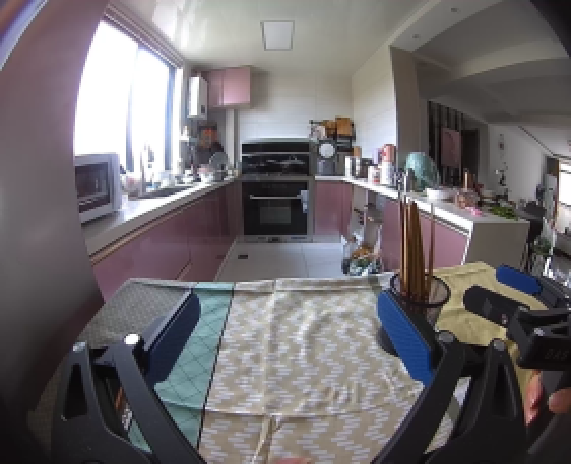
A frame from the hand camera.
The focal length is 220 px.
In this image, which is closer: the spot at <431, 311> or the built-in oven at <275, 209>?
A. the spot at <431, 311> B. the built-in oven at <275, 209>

A.

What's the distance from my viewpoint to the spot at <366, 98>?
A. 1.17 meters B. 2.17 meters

B.

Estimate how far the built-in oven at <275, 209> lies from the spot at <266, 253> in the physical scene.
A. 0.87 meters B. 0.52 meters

B.

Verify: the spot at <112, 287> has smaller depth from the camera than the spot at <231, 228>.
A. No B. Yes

B.

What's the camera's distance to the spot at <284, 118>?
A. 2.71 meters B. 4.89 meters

A.

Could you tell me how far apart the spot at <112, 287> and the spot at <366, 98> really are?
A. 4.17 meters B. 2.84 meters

B.

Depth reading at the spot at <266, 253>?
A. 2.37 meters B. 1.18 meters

A.

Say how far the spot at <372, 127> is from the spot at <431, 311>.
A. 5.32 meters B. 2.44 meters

B.

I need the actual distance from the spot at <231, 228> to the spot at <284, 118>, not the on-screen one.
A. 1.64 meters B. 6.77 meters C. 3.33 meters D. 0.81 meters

A.

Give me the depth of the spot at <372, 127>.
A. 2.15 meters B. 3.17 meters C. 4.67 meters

A.

